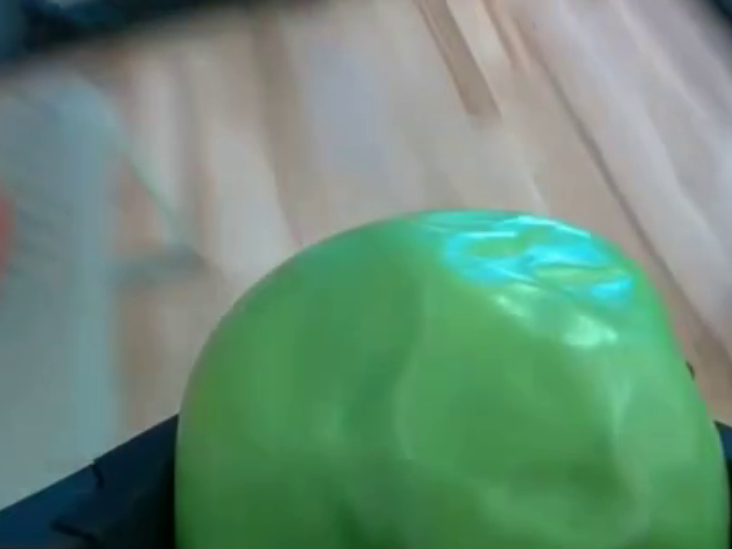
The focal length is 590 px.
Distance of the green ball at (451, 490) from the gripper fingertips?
~54 millimeters

